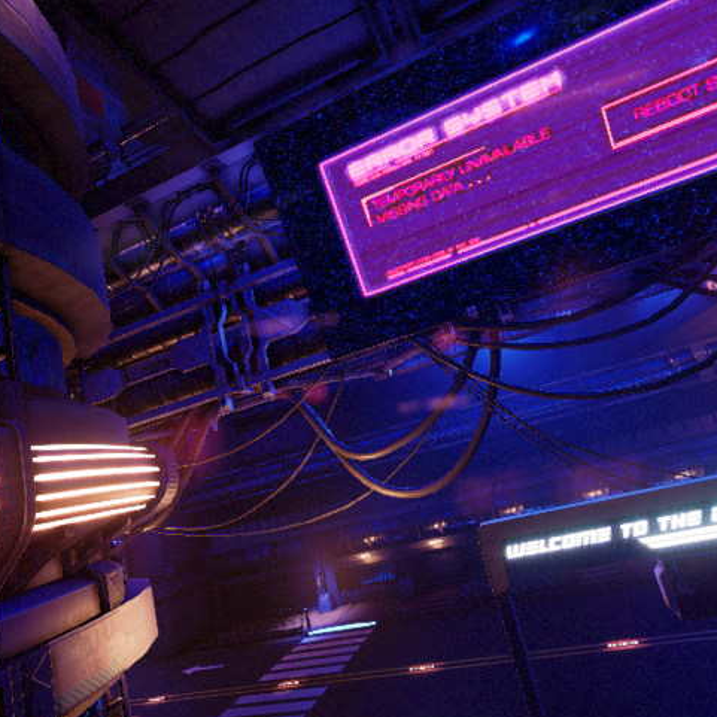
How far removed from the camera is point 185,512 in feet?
117

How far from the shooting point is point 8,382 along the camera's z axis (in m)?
4.68

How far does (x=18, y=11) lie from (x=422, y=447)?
2935 cm

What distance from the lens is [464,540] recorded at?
2965cm

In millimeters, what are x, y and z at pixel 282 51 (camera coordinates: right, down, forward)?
(-1285, -5232, 8314)

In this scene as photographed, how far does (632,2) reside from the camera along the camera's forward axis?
720cm

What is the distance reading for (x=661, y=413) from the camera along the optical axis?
2883 centimetres

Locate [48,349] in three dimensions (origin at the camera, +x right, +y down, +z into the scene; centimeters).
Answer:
(-425, -12, 669)

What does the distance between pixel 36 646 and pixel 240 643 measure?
1189 inches

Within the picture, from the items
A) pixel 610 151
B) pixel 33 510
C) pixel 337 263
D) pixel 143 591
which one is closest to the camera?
pixel 33 510

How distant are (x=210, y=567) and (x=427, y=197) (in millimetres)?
35053

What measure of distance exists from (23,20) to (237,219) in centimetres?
433

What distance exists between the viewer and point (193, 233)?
10997 millimetres

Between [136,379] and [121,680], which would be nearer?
[121,680]

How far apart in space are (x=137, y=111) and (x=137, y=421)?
78.5 meters

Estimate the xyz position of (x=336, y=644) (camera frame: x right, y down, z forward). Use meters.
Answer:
(-1.18, 15.44, 25.38)

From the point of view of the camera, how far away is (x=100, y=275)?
735 centimetres

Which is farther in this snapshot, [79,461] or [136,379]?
[136,379]

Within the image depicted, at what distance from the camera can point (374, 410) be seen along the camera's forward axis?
44460 mm

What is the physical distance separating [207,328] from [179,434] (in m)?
2.79

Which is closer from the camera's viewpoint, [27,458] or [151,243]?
[27,458]

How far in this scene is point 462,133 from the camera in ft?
26.7

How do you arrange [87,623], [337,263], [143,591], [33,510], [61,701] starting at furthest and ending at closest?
1. [337,263]
2. [143,591]
3. [87,623]
4. [61,701]
5. [33,510]
